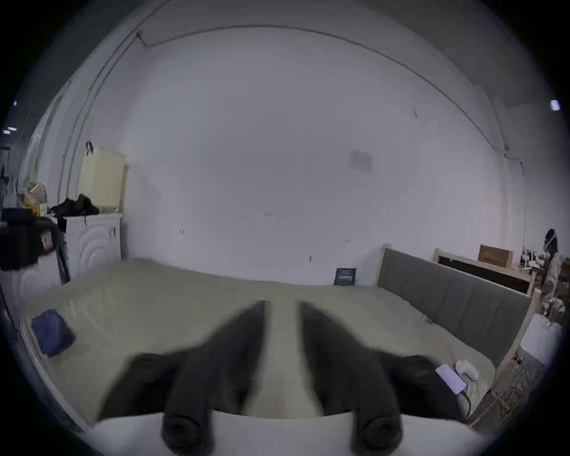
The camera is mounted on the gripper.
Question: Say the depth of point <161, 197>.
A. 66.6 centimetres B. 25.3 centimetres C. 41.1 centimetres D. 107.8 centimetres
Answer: D

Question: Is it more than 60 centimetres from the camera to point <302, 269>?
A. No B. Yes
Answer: B

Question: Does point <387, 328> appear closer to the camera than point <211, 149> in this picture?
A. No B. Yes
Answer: B

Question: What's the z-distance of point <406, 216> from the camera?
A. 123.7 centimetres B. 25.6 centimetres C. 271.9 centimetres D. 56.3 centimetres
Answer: A

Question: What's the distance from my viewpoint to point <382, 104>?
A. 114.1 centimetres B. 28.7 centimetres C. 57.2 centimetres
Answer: A

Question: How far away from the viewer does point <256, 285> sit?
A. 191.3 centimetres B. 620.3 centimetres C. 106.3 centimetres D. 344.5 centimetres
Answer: C

